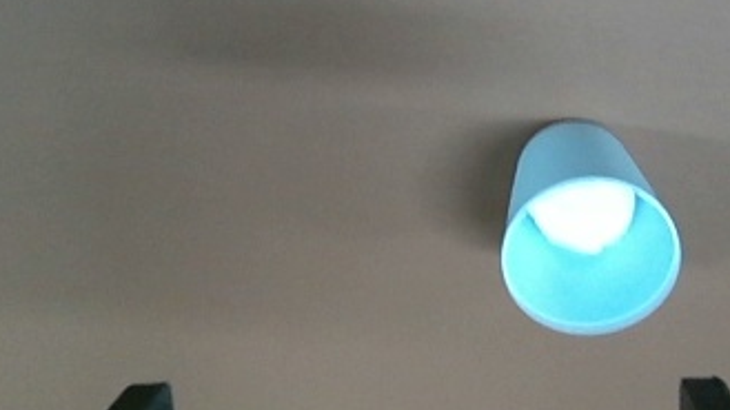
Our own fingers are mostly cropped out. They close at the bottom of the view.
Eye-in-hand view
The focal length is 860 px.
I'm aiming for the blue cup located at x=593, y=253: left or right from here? right
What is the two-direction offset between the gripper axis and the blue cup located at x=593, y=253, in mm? right by 65mm, then down by 55mm
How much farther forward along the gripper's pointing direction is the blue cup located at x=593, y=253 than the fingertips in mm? 251mm
